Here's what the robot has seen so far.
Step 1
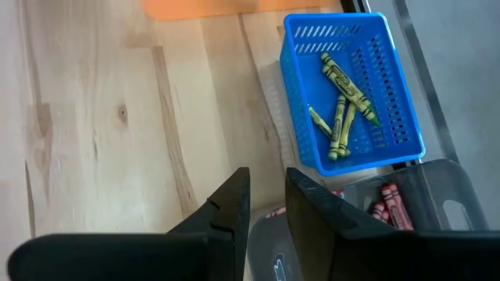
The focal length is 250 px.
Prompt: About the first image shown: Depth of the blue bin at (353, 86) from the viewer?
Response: roughly 0.281 meters

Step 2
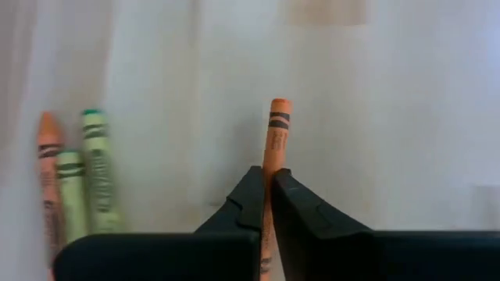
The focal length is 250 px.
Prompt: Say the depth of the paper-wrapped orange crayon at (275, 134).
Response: roughly 0.102 meters

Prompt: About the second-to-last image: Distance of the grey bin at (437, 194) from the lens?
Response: roughly 0.233 meters

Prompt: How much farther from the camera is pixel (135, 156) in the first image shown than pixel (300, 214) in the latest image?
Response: 0.169 meters

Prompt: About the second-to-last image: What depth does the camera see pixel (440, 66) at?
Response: roughly 1.457 meters

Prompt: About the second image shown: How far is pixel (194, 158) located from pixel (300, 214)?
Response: roughly 0.066 meters

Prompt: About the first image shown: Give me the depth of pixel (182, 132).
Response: roughly 0.252 meters

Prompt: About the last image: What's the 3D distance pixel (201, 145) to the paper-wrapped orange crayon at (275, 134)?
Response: roughly 0.039 meters

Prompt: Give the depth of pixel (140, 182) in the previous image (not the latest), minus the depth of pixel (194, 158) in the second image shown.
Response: 0.113 meters

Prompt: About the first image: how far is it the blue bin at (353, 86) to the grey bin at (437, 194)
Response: roughly 0.134 meters

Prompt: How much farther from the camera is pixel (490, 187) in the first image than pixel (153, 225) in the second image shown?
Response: 1.238 meters

